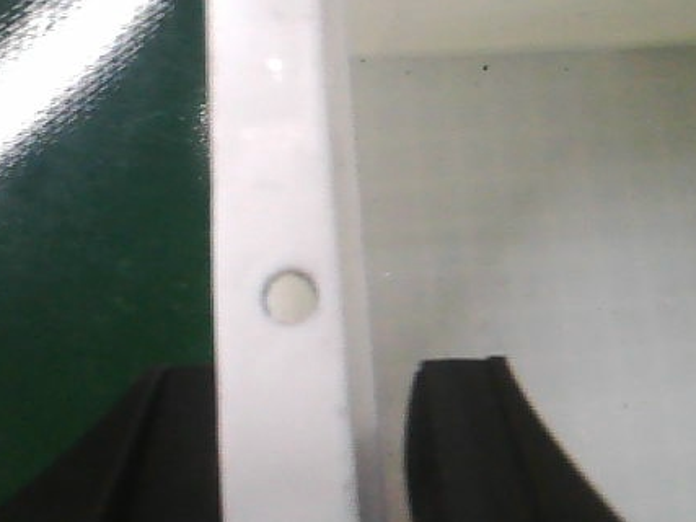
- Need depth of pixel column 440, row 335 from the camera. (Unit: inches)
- about 12.2in
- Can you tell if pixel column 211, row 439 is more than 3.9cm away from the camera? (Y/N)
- Y
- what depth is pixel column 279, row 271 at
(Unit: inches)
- about 3.6in
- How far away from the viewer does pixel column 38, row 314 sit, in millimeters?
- about 301mm
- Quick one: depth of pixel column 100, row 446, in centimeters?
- about 9.2cm
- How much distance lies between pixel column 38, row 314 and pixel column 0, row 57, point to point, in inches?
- about 4.2in
